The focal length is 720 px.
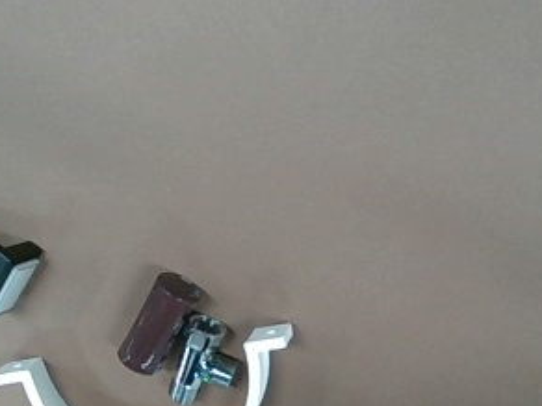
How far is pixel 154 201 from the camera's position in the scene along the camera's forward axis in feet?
1.462

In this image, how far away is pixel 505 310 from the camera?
1.388 ft

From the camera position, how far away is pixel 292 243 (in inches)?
17.20

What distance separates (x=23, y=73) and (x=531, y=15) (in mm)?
289

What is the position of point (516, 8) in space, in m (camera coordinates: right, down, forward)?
(0.130, -0.102, 0.389)

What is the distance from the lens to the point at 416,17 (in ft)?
1.307

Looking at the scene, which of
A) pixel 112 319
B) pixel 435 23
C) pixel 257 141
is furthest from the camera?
pixel 112 319

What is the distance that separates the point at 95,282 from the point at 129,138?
9.7cm

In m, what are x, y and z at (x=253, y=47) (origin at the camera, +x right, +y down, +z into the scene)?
(-0.009, -0.085, 0.417)

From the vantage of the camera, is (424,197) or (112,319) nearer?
(424,197)

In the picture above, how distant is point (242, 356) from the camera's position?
1.502 feet

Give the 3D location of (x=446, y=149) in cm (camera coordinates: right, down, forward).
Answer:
(9.9, -3.0, 41.0)

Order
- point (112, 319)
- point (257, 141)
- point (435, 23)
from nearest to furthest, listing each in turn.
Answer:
point (435, 23) → point (257, 141) → point (112, 319)

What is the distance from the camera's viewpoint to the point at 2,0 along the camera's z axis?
17.13 inches

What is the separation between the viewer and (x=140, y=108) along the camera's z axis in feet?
1.427

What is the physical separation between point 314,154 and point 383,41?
2.85 inches

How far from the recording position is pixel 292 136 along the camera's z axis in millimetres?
423

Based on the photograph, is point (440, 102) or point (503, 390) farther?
point (503, 390)

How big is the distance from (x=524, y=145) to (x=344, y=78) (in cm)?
10.7

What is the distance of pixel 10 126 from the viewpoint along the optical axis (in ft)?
1.481

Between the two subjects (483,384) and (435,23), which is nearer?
(435,23)

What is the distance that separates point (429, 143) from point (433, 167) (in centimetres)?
1.4

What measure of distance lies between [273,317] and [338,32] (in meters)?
0.173
